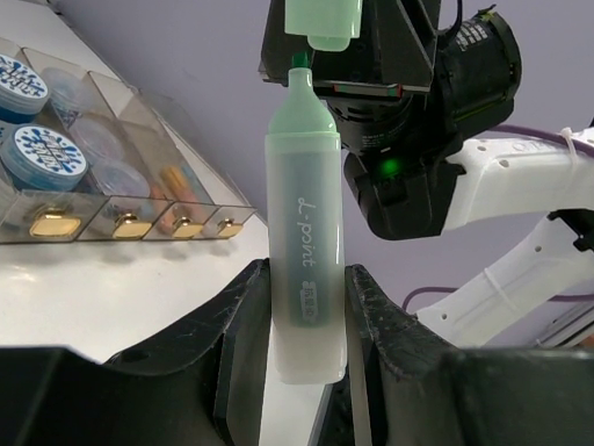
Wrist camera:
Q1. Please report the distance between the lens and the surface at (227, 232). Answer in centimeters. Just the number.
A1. 61.2

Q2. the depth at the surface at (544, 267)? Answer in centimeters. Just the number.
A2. 43.3

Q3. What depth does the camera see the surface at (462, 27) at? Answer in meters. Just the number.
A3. 0.275

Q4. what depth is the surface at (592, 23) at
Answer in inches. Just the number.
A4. 24.1

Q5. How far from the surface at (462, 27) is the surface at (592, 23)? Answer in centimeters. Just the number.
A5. 49.1

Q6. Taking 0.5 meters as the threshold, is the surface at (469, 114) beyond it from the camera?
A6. No

